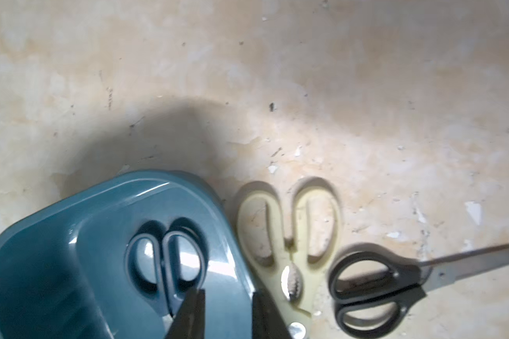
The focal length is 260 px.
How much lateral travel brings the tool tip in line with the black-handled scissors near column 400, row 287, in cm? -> right 14.1
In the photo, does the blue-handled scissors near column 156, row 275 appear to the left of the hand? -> Yes.
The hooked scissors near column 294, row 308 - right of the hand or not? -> Yes.
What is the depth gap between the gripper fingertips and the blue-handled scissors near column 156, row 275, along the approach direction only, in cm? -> 8.2
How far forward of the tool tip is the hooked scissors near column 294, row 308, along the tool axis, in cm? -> 8.1
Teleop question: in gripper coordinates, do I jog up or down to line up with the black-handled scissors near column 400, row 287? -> down
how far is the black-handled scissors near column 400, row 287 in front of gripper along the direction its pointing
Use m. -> 0.079
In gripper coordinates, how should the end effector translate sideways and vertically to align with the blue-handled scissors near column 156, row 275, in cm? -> left 4.9 / down 8.2
